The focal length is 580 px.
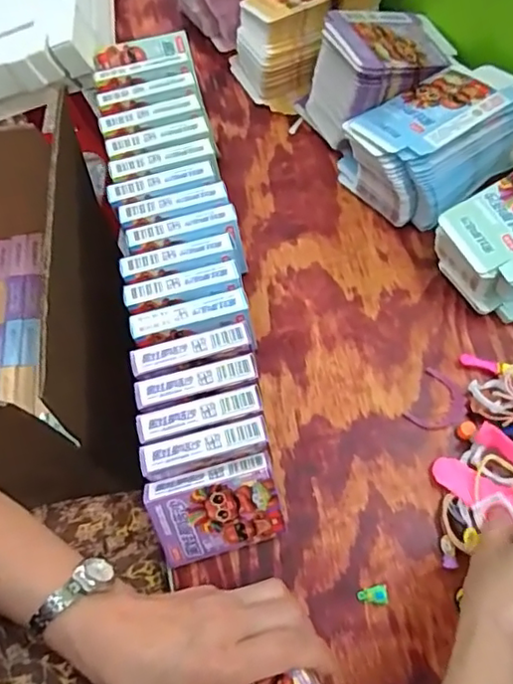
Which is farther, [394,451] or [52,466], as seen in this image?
[52,466]

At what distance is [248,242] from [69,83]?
0.250 m

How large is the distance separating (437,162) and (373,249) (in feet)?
0.320

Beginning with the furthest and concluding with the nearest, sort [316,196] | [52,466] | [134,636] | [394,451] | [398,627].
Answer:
[52,466] > [316,196] > [394,451] > [398,627] > [134,636]

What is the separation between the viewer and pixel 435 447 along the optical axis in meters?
0.477

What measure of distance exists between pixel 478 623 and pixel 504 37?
2.662ft

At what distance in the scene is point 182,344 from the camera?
454 mm

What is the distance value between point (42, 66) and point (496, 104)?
43.1cm

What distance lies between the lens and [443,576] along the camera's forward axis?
0.442 meters

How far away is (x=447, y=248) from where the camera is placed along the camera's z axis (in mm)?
507

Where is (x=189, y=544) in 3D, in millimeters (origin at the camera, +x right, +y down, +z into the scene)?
(-47, 147, 437)

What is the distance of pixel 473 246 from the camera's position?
1.561 feet

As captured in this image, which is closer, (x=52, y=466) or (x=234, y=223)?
(x=234, y=223)

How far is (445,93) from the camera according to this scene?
512 millimetres

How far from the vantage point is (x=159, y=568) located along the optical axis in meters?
0.493

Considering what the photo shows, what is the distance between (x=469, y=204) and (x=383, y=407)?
0.618ft

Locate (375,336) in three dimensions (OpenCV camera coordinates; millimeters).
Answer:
(108, -6, 516)

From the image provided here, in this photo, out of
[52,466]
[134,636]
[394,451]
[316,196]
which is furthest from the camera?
[52,466]

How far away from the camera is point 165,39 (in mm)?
577

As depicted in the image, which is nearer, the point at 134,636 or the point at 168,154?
the point at 134,636

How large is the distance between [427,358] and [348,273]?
0.351 ft

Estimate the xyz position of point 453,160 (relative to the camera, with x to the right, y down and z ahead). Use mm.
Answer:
(174, -160, 497)

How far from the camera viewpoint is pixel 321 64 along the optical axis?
545mm
